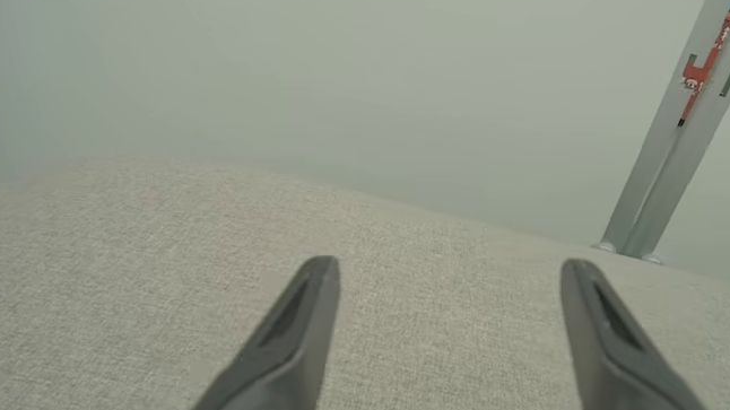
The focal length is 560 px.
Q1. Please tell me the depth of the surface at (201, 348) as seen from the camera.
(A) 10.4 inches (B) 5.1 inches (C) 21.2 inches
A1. (A) 10.4 inches

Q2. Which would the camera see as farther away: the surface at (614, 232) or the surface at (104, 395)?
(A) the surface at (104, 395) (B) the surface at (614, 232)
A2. (B) the surface at (614, 232)

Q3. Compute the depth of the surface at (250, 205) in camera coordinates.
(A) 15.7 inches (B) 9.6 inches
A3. (A) 15.7 inches

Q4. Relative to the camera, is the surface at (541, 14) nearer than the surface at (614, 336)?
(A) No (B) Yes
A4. (A) No

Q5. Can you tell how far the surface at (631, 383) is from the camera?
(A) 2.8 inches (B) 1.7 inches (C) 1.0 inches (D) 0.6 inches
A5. (A) 2.8 inches

